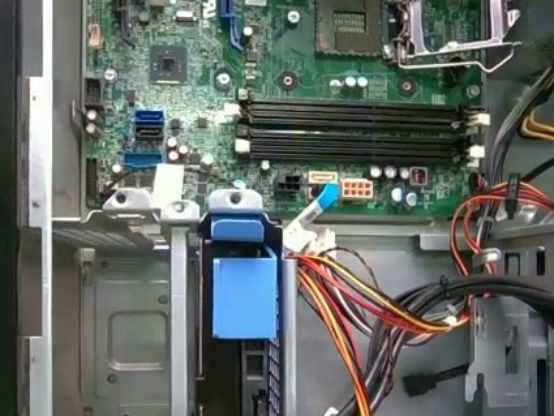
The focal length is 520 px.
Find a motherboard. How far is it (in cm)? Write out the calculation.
Location: (244, 71)
Edges: (85, 86), (480, 86)
Apparent span = 480 - 85 = 395 px
Real span ≈ 23.9 cm
Distance from the camera = focal length × real span / apparent span = 520 × 23.9 / 395 = 31.5 cm
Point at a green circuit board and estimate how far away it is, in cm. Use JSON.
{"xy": [175, 61], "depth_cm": 30.3}
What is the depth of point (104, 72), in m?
0.296
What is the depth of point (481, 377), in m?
0.281
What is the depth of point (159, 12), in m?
0.302
